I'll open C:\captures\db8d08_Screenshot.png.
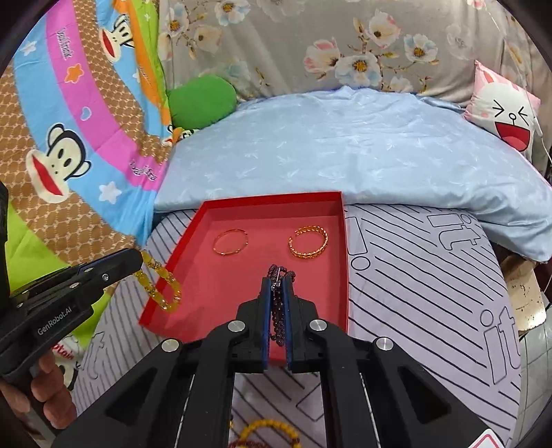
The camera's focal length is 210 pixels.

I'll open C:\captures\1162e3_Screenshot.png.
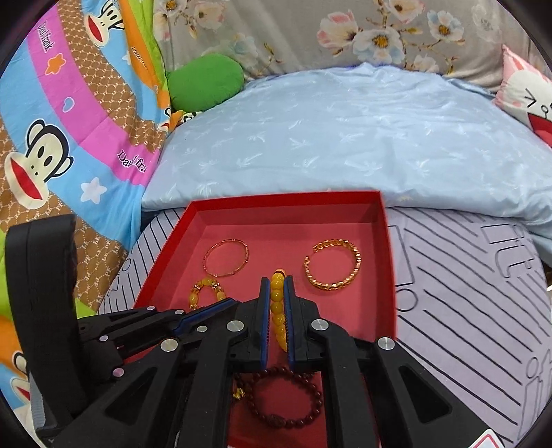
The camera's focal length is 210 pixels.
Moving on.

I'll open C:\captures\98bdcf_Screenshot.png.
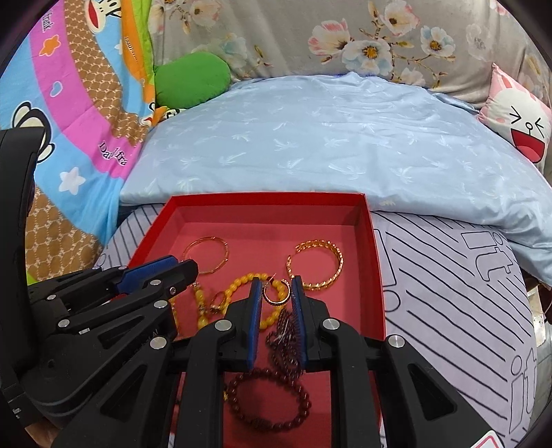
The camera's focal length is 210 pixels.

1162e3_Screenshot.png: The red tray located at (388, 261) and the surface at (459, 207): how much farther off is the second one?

About 3.7 centimetres.

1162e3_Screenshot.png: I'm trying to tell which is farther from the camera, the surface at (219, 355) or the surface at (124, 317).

The surface at (124, 317).

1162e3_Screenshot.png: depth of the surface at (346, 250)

About 22.0 centimetres.

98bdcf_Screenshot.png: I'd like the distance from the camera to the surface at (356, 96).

About 54.3 centimetres.

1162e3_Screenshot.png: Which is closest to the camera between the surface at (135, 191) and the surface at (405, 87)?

The surface at (135, 191).

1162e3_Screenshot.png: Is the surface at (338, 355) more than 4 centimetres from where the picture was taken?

Yes.

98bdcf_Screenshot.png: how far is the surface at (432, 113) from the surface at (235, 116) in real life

About 58.9 centimetres.

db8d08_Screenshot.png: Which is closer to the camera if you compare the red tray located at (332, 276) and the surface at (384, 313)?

The surface at (384, 313).

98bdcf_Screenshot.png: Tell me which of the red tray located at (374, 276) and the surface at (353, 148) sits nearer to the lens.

The red tray located at (374, 276).

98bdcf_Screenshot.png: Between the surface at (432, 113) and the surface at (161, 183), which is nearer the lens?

The surface at (161, 183).

